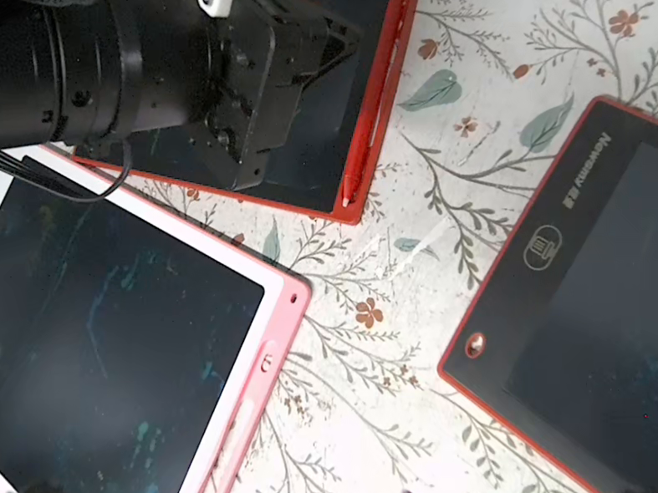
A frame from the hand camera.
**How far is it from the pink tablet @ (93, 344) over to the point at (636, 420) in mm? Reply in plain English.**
The Euclidean distance from the pink tablet @ (93, 344) to the point at (636, 420) measures 291 millimeters.

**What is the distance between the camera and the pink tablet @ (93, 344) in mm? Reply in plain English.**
In this image, the depth of the pink tablet @ (93, 344) is roughly 349 millimeters.

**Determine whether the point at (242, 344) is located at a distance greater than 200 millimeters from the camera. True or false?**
true

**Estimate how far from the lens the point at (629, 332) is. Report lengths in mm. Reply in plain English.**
The estimated depth of the point at (629, 332) from the camera is 233 millimeters.

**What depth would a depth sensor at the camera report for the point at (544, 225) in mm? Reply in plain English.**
Measured from the camera, the point at (544, 225) is 254 millimeters away.

